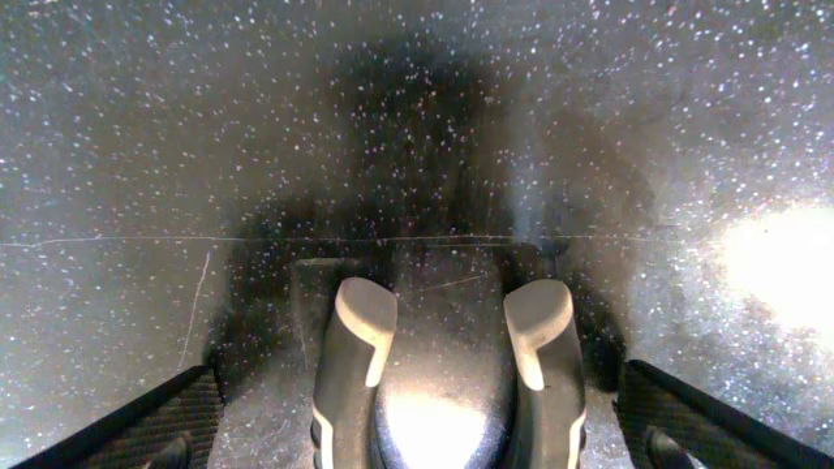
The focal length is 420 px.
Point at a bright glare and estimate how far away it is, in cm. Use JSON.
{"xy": [435, 427], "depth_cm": 9.9}
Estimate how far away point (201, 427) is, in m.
0.085
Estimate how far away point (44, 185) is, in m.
0.079
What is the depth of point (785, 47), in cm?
7.5
